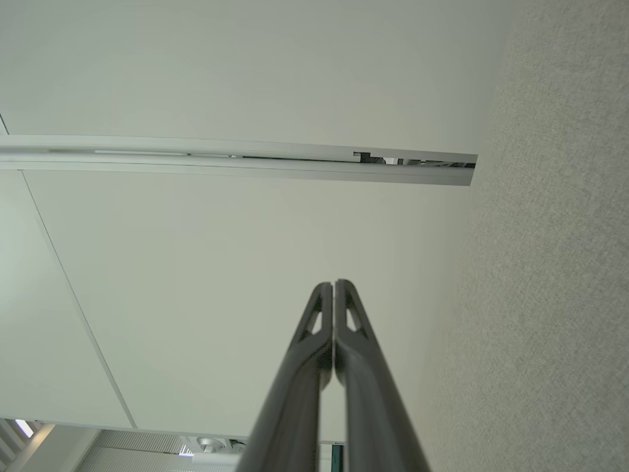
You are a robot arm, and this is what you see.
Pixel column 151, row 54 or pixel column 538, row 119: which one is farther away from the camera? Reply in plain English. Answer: Seen from the camera, of pixel column 151, row 54 and pixel column 538, row 119 the further one is pixel column 151, row 54.
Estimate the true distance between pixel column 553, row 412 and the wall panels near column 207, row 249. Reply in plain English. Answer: Going straight from pixel column 553, row 412 to the wall panels near column 207, row 249 covers 751 mm.
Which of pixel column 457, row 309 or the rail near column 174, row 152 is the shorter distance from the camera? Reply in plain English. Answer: Looking at pixel column 457, row 309 and the rail near column 174, row 152, the camera sits closer to pixel column 457, row 309.
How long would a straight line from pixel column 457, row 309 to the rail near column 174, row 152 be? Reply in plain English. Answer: Taking depth into account, pixel column 457, row 309 and the rail near column 174, row 152 are 659 mm apart.
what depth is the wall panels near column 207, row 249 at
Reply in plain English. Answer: The distance from the camera to the wall panels near column 207, row 249 comes out to 808 mm.
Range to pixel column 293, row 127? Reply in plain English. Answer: From the viewpoint of this photo, pixel column 293, row 127 is 679 mm away.
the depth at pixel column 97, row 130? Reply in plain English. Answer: Looking through the camera, pixel column 97, row 130 is about 728 mm away.
